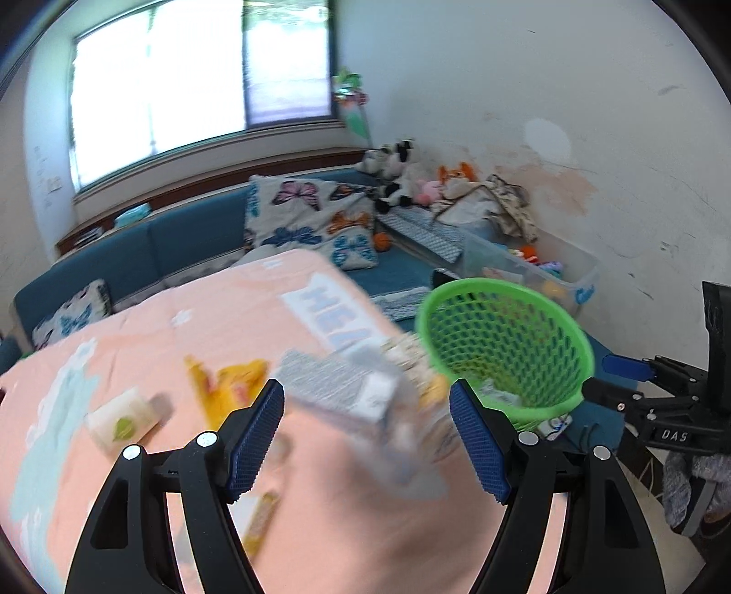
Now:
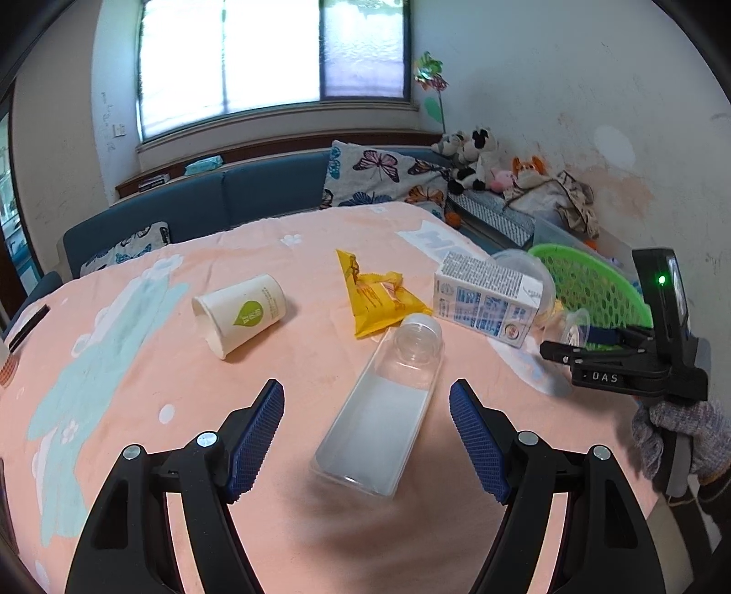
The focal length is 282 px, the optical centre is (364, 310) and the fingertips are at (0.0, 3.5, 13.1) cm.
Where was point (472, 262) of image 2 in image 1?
[308, 362]
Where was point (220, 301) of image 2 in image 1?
[101, 421]
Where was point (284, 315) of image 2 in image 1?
[160, 418]
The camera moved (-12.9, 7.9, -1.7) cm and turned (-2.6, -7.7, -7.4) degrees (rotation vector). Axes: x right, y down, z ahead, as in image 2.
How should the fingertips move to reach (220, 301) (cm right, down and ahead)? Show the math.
Match in image 1: (101, 421)
Lens distortion: too large to triangulate
Depth ≈ 23.1 cm
Right of the camera ≈ -13.0 cm
Down from the camera ≈ -0.9 cm
From the fingertips = (right, down, depth) - fingertips = (-13.0, -0.9, 23.1) - (0.0, 3.5, 13.1) = (-13.0, -4.4, 10.0) cm
Between the fingers? no
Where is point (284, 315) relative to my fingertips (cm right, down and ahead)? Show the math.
Match in image 1: (160, 418)
Lens distortion: too large to triangulate
Depth ≈ 31.0 cm
Right of the camera ≈ -9.1 cm
Down from the camera ≈ 0.5 cm
From the fingertips = (right, down, depth) - fingertips = (-9.1, 0.5, 31.0) - (0.0, 3.5, 13.1) = (-9.1, -3.0, 17.9) cm
Between the fingers? no
